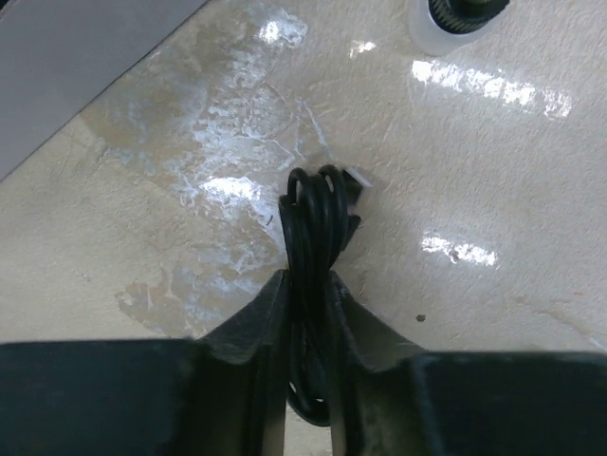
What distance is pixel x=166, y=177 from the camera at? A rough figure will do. 147 mm
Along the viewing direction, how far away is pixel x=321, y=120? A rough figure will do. 131 mm
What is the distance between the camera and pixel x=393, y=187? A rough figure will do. 136 mm
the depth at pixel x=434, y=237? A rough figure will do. 140 mm
